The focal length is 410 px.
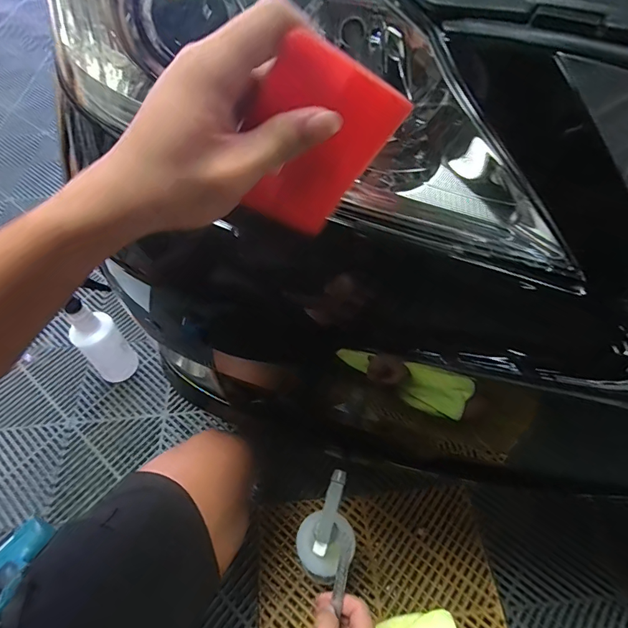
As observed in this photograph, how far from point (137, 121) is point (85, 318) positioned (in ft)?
2.27

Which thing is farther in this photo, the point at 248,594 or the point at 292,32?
the point at 248,594

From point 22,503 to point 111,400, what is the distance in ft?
0.78

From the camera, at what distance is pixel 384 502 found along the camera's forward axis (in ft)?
2.53

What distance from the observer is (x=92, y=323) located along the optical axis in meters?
0.80

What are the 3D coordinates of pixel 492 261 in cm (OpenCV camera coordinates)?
(13.5, -3.9, 31.5)

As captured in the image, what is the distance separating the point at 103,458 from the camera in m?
0.84

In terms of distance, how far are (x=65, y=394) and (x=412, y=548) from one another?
31.09 inches

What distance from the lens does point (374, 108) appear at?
0.23 m

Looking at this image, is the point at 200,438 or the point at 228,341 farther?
the point at 228,341

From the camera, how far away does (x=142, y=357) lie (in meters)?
0.96

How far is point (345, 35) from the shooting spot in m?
0.37

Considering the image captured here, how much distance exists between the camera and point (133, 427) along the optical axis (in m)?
0.88

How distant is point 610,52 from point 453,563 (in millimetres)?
751

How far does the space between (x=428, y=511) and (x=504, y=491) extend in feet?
0.48

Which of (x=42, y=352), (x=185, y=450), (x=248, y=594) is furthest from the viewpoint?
(x=42, y=352)

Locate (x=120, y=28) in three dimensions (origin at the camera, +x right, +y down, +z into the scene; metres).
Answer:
(-0.166, -0.244, 0.355)

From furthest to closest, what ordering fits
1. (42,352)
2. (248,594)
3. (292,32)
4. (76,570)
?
(42,352), (248,594), (76,570), (292,32)

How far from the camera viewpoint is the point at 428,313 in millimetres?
708

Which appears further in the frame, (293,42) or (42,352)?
(42,352)

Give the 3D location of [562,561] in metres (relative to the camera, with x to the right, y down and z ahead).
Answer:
(0.428, 0.425, 0.714)

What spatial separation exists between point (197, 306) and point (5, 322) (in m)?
0.47

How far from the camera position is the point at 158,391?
0.92 metres
